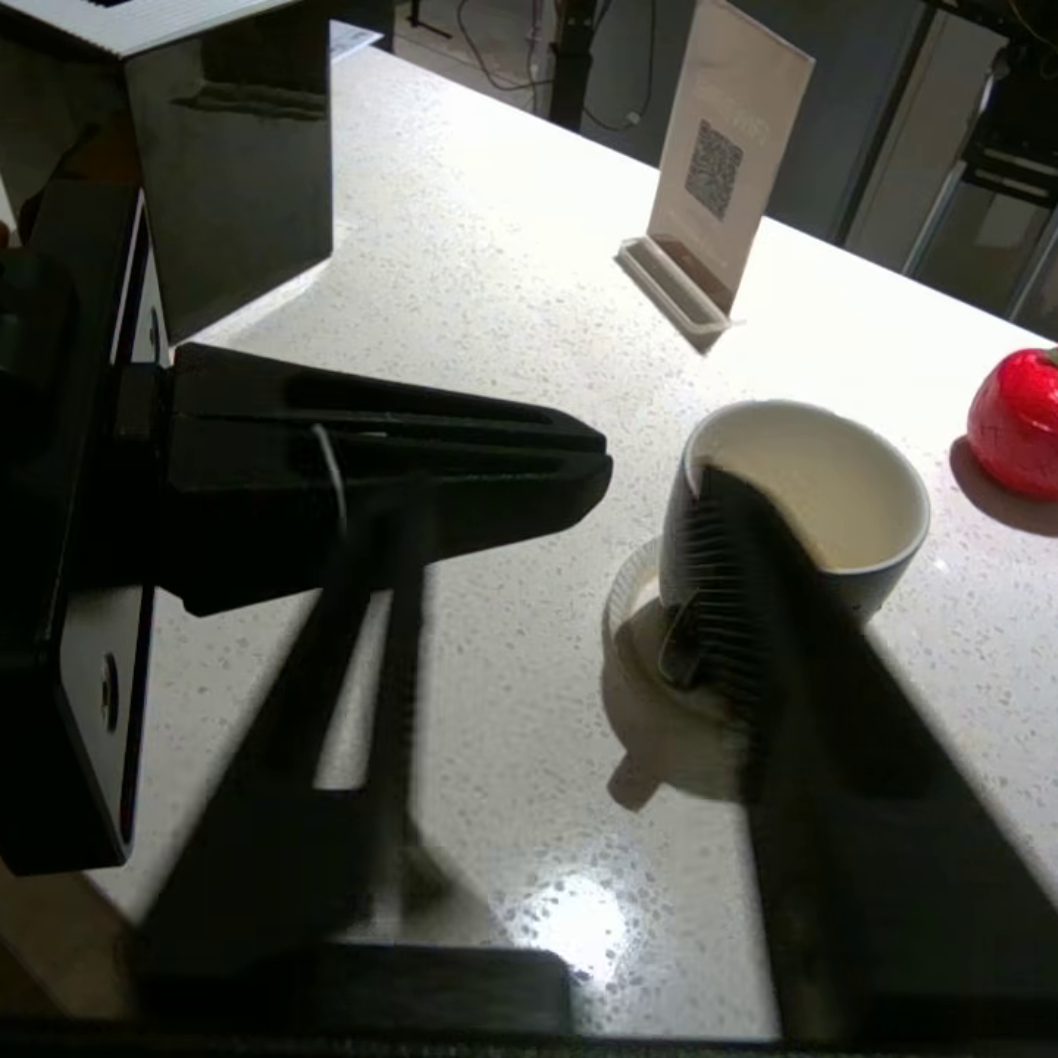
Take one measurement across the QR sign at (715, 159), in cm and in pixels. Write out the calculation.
True size ≈ 4.1 cm
Edges: (704, 205), (722, 134)
Apparent size = √((722 − 704)² + (205 − 134)²) = 73 px
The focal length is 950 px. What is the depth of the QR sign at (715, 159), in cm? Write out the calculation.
Distance from the camera = focal length × true size / apparent size = 950 × 4.1 / 73 = 53.4 cm
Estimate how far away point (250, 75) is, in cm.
47.7
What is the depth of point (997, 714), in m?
0.401
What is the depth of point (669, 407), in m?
0.526
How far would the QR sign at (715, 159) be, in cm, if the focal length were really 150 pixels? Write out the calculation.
Distance from the camera = focal length × true size / apparent size = 150 × 4.1 / 73 = 8.4 cm
